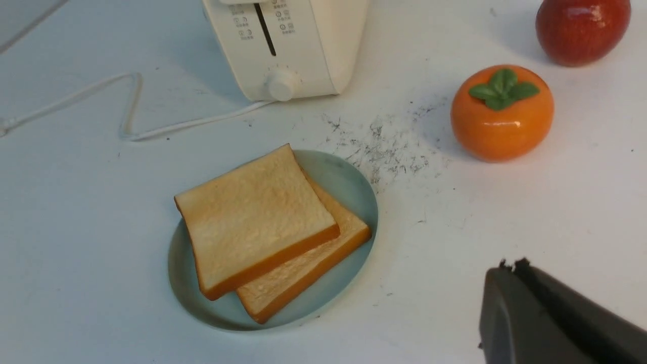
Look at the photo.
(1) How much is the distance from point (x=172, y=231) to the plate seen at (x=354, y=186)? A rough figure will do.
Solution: 184mm
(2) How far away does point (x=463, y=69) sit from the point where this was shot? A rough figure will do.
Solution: 509mm
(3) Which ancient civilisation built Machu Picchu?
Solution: Machu Picchu was built by the Inca.
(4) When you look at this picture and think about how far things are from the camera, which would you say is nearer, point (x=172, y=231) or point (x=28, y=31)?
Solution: Point (x=172, y=231)
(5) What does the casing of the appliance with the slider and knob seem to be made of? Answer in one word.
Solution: Plastic
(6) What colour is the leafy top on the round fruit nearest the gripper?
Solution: The leafy top is green.
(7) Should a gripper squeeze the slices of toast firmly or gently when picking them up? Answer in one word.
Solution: Gently
